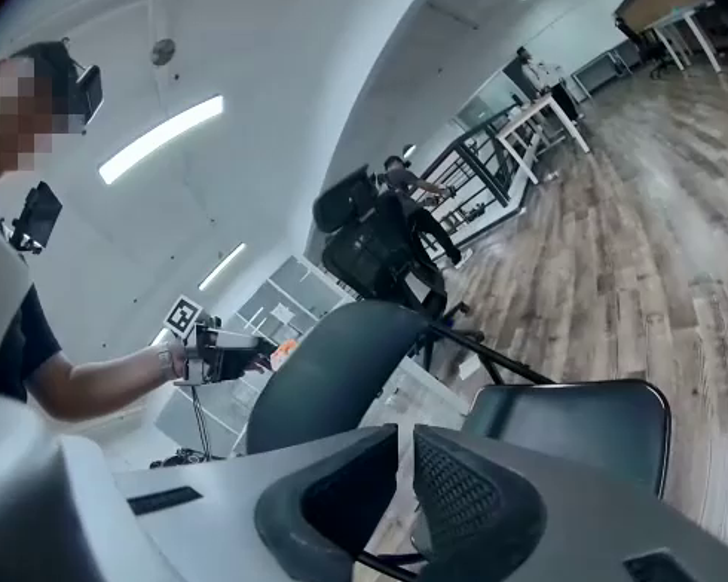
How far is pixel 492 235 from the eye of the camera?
212.7 cm

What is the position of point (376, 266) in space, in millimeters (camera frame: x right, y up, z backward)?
(57, 113, -1033)

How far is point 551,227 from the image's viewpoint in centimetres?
127.3

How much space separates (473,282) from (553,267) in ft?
2.439

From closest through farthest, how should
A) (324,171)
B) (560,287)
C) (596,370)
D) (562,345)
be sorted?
1. (596,370)
2. (562,345)
3. (560,287)
4. (324,171)

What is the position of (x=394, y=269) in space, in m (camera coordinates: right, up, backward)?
(0.146, 0.106, -1.081)

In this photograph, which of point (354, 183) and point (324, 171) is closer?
point (354, 183)

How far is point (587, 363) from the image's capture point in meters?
0.533

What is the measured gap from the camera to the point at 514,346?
0.906 m

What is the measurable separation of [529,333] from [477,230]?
187.5cm

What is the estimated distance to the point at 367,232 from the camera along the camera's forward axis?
0.966 m

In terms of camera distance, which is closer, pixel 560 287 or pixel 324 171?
pixel 560 287

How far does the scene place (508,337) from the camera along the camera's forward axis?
0.982 meters

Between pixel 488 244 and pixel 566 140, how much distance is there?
249.0cm

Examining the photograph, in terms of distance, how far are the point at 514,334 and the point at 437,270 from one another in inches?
22.31

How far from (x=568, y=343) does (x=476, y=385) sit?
47.4 cm

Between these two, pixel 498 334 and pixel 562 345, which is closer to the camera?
pixel 562 345

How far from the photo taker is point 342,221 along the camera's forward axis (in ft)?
2.981

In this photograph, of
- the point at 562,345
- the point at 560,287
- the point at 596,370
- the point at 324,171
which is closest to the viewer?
the point at 596,370

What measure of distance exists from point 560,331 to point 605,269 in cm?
39.5

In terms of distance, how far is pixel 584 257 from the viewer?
841 mm

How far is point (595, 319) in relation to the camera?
602mm

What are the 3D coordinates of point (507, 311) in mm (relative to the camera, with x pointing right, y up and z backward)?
(829, -107, -1134)
